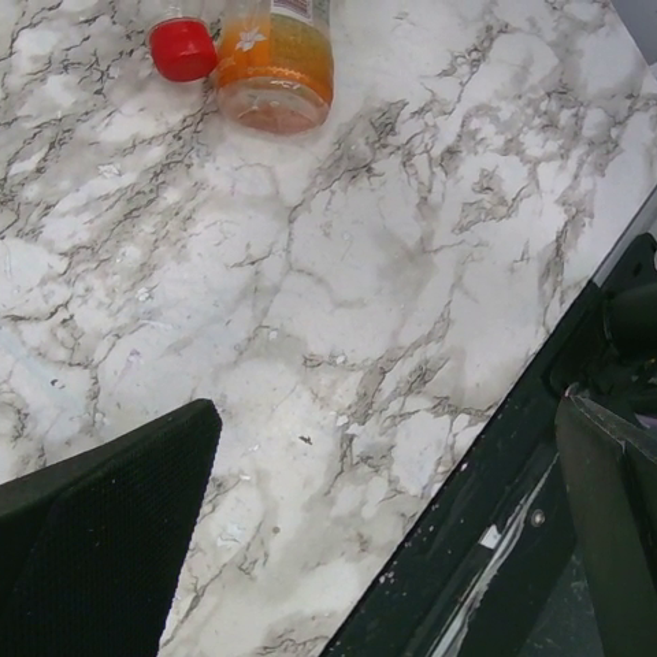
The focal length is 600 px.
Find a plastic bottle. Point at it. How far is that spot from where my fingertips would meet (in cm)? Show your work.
Where the fingertips would meet: pixel (385, 410), depth ≈ 14.9 cm
Plastic bottle: pixel (274, 71), depth ≈ 30.6 cm
Forward = object depth - fingertip depth = 30.6 - 14.9 = 15.7 cm
Right of the fingertips ≈ -6.5 cm
Down from the fingertips ≈ -15.5 cm
Total distance = √(forward² + right² + down²) = √(15.7² + (-6.5)² + (-15.5)²) = 23.0 cm
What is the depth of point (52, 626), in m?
0.081
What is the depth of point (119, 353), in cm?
30.5
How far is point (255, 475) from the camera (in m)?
0.335
